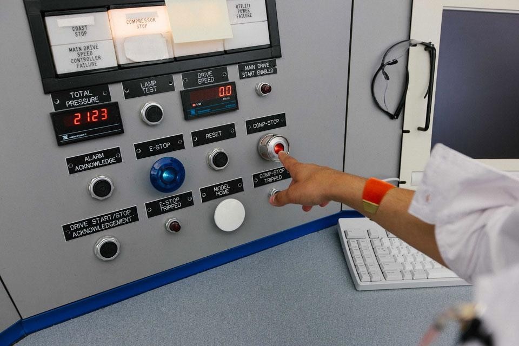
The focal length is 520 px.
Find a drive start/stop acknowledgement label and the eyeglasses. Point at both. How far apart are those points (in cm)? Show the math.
Drive start/stop acknowledgement label: at (100, 223), depth ~ 73.0 cm
Eyeglasses: at (386, 70), depth ~ 88.6 cm
Offset across the image ~ 50.1 cm
Depth offset = 88.6 - 73.0 = 15.6 cm
Straight-line distance = sqrt(offset across the image**2 + depth offset**2) = sqrt(50.1**2 + 15.6**2) = 52.5 cm
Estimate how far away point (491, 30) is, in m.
0.90
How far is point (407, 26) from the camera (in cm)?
87.3
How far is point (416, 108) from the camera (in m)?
0.91
